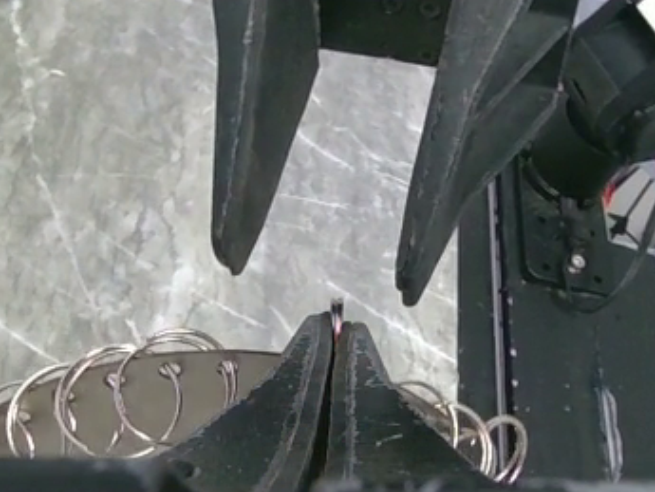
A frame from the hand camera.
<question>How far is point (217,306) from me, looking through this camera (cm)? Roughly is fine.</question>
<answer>43 centimetres</answer>
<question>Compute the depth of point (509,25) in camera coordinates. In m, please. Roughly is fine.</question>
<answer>0.14 metres</answer>
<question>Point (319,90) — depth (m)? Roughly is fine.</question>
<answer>0.54 metres</answer>
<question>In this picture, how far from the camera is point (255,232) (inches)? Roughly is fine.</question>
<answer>7 inches</answer>
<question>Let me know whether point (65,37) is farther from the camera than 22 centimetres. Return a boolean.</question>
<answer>true</answer>
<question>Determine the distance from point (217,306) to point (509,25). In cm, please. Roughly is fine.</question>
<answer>31 centimetres</answer>
